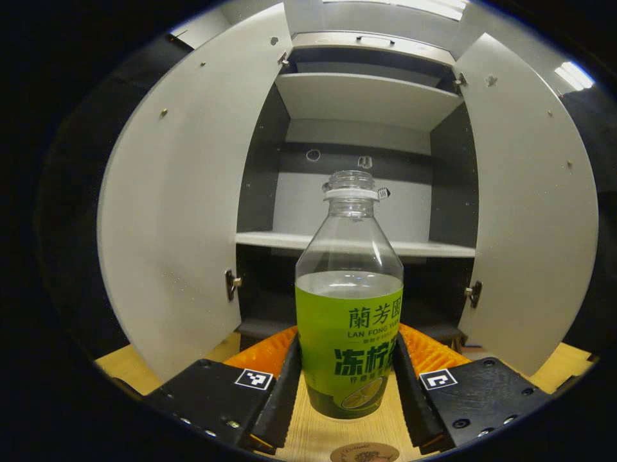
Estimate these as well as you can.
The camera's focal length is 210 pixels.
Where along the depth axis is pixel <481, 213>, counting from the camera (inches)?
About 11.0 inches.
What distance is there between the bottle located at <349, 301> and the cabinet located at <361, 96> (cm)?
It's about 56.9 centimeters.
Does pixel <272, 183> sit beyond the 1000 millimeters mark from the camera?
No
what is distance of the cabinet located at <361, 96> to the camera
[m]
It's about 0.424 meters away.
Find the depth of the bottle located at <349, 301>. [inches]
The depth is 3.4 inches.
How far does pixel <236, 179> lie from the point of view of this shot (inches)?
It's about 12.8 inches away.
